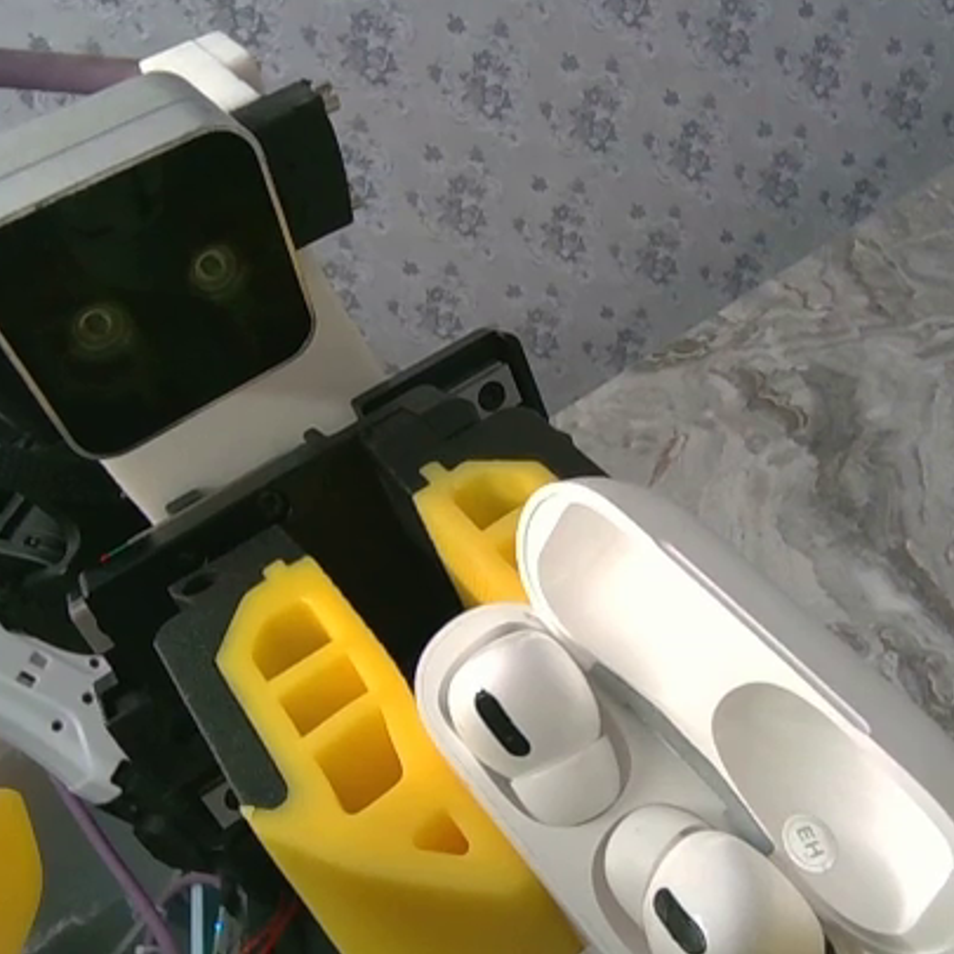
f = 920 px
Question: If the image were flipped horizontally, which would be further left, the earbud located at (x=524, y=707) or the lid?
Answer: the lid

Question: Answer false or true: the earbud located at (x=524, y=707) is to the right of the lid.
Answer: false

